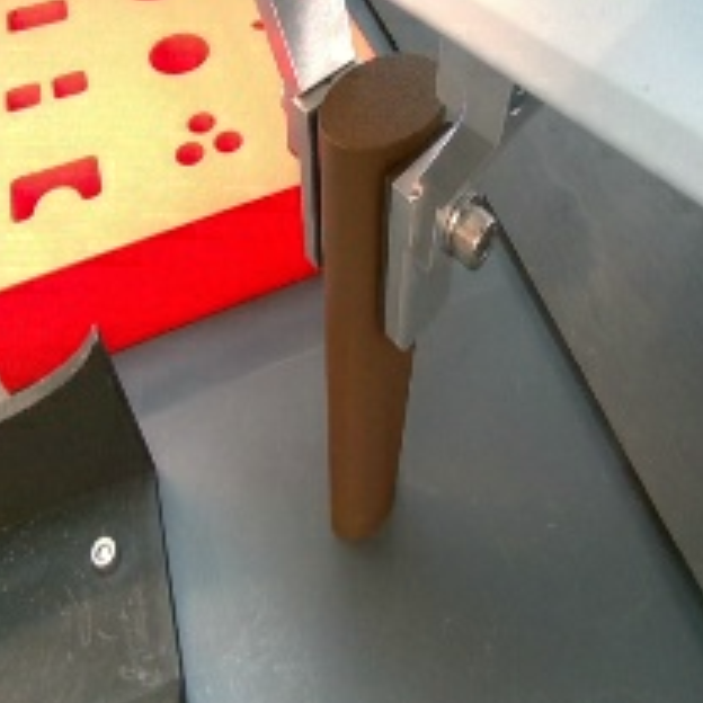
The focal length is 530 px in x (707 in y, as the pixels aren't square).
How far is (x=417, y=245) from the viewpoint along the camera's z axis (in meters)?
0.119

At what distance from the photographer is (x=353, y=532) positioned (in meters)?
0.223

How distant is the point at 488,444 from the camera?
9.92 inches

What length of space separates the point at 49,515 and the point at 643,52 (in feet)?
0.791

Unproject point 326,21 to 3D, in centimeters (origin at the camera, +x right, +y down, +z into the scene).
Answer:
(-0.6, -6.0, 12.9)

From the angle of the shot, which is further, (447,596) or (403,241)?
(447,596)

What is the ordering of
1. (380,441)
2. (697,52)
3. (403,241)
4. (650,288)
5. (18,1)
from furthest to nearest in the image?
(18,1)
(650,288)
(380,441)
(403,241)
(697,52)

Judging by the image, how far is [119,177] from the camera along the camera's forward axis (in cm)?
26.0

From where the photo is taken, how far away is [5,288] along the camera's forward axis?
226 millimetres

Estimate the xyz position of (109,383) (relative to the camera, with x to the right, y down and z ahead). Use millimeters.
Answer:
(-90, 9, 195)

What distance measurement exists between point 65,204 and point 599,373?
264mm

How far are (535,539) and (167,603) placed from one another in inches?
6.18

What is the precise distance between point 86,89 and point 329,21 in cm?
23.6

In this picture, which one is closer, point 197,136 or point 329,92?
point 329,92

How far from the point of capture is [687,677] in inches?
8.03

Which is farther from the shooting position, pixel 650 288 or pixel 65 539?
pixel 650 288

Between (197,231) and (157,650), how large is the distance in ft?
0.458

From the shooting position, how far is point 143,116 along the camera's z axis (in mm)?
284

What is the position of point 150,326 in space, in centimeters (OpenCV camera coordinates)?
(-10.4, -1.0, 27.2)

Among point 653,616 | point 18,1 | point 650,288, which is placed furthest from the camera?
point 18,1

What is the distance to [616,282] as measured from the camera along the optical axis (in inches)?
10.15

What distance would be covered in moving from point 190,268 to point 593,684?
8.83 inches

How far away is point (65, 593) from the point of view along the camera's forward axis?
0.207 metres
